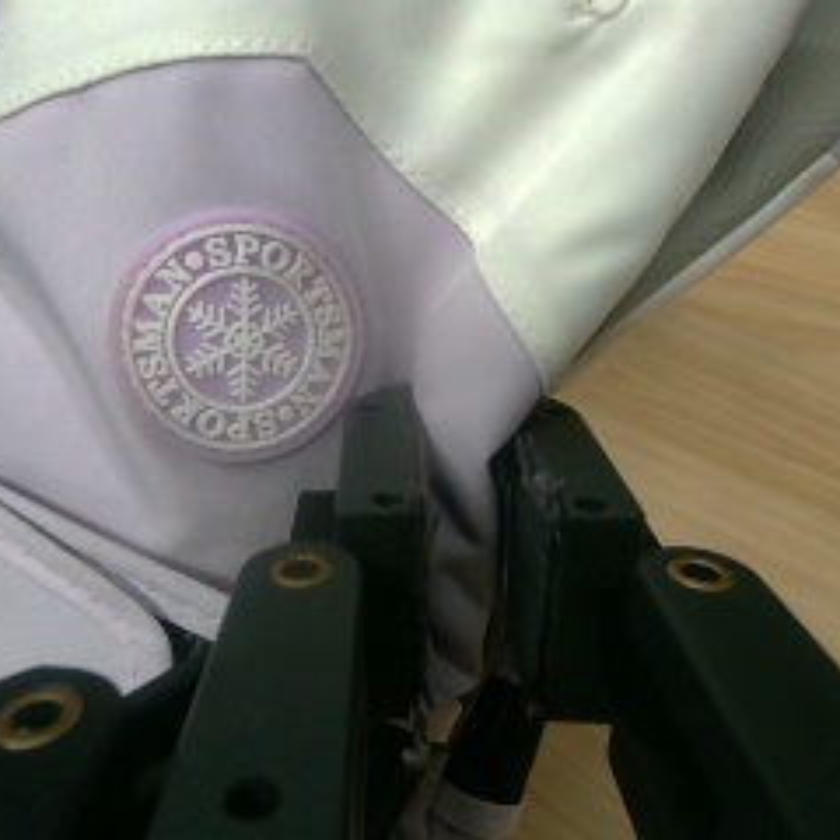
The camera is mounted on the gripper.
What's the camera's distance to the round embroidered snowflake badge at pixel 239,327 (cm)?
9.2 centimeters.
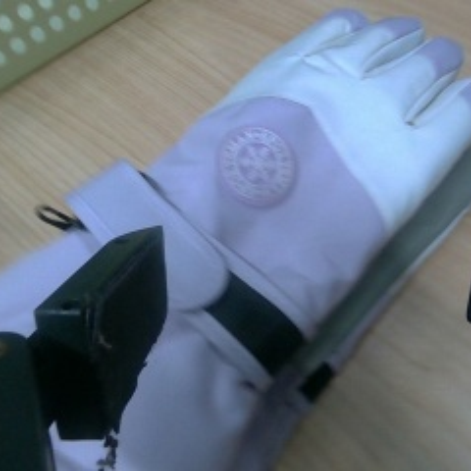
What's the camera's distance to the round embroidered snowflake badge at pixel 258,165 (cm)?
15.5 centimeters.
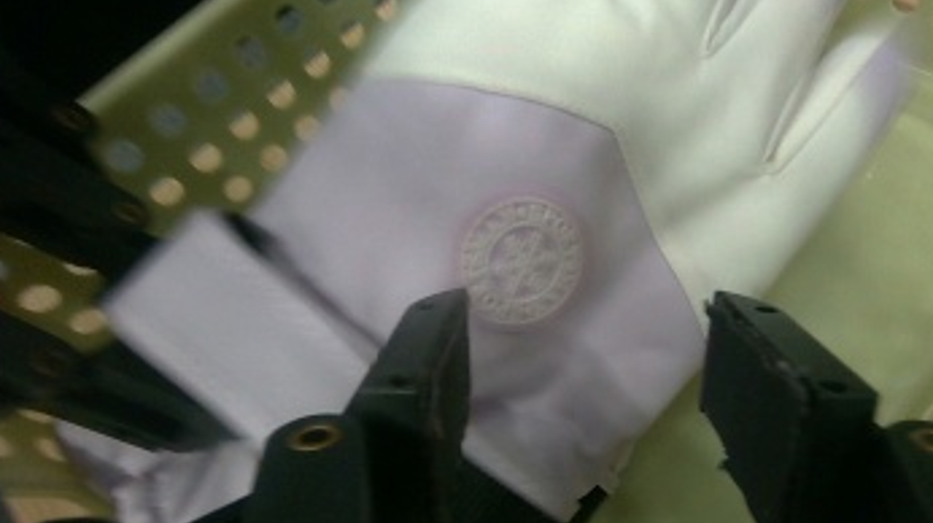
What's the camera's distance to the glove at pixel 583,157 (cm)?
11.7 centimeters.
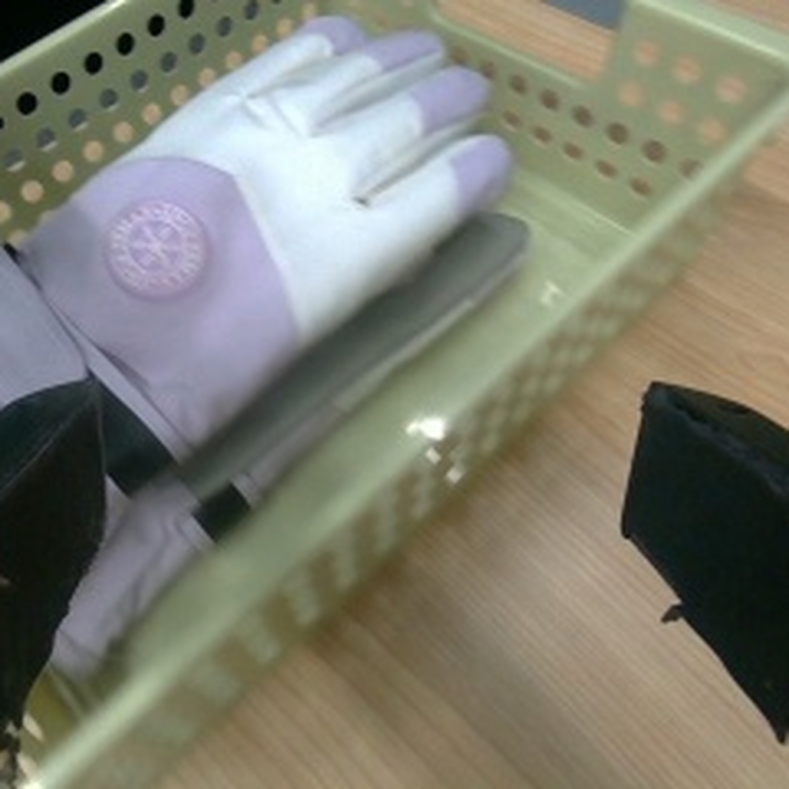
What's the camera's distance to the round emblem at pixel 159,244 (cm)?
20.7 centimeters.
